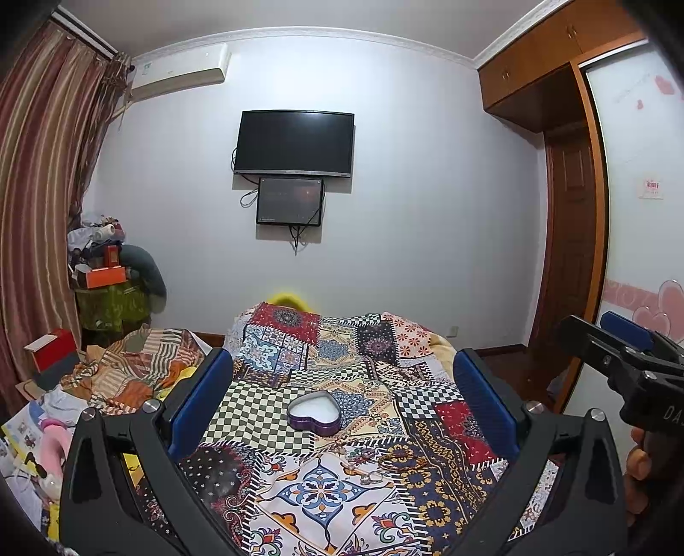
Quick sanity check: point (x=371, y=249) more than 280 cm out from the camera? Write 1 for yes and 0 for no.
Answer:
0
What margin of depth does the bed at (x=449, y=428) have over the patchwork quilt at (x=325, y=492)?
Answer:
roughly 17.7 cm
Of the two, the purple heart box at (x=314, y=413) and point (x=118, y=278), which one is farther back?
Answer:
point (x=118, y=278)
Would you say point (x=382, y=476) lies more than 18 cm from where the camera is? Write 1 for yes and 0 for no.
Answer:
1
